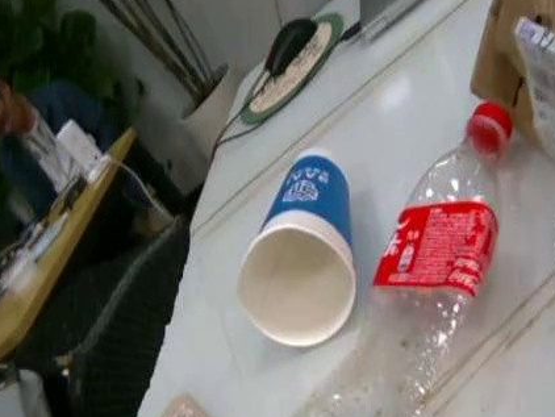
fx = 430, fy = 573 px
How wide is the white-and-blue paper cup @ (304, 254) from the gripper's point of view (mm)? 74 millimetres
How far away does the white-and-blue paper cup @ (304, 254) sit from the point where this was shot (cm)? 32.8 centimetres
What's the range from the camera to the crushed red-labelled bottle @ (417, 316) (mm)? 248 millimetres
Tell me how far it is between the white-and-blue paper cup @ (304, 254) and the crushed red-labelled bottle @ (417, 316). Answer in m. 0.109 metres
